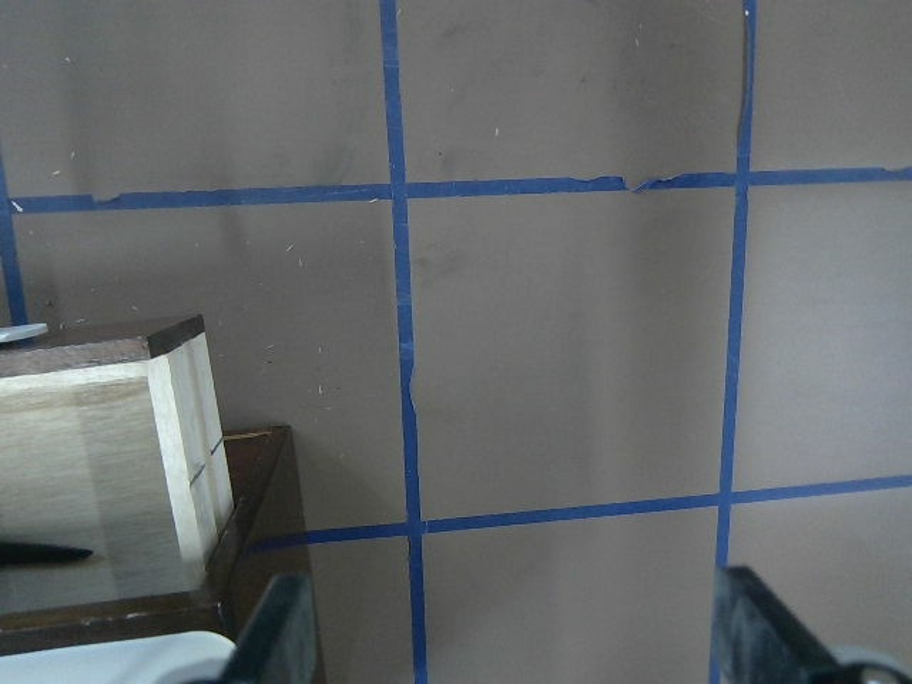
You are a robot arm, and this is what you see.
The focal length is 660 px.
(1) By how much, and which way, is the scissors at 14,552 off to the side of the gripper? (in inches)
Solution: For the scissors at 14,552: 9.0in to the left.
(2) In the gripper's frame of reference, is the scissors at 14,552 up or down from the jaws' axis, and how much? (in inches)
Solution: Go 2.4in down.
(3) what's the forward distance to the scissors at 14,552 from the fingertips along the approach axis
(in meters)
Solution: That'd be 0.152m.
